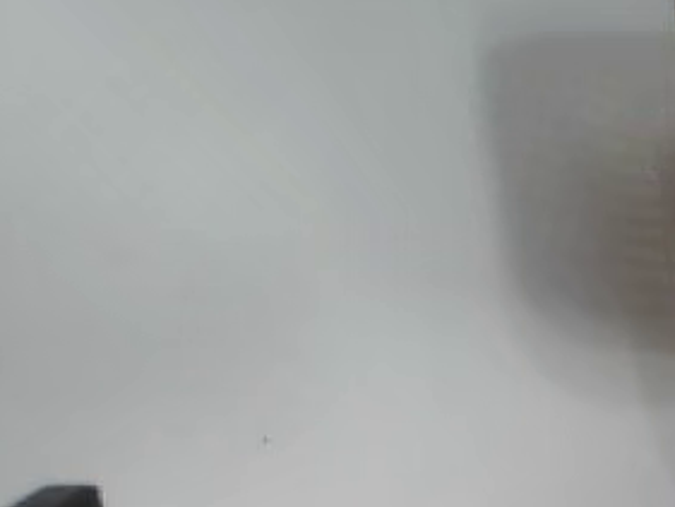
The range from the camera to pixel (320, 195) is 50 cm.
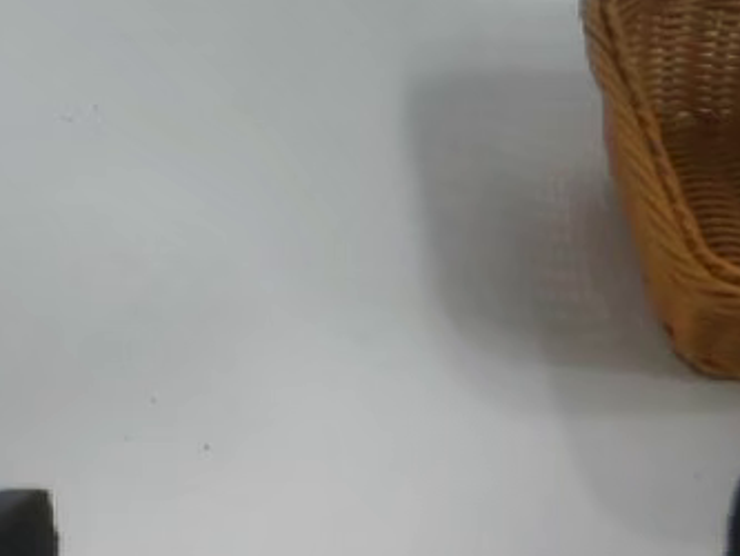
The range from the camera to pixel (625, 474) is 42 cm.
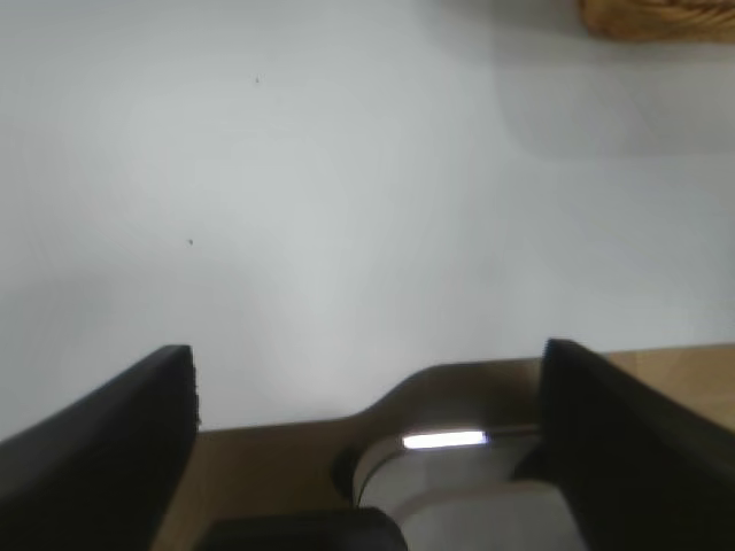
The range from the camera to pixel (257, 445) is 30 cm.
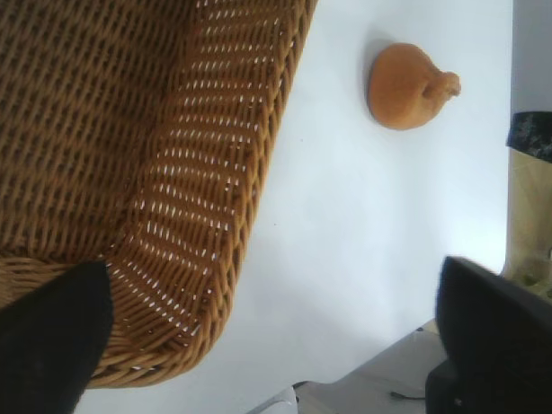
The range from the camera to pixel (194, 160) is 26 cm.
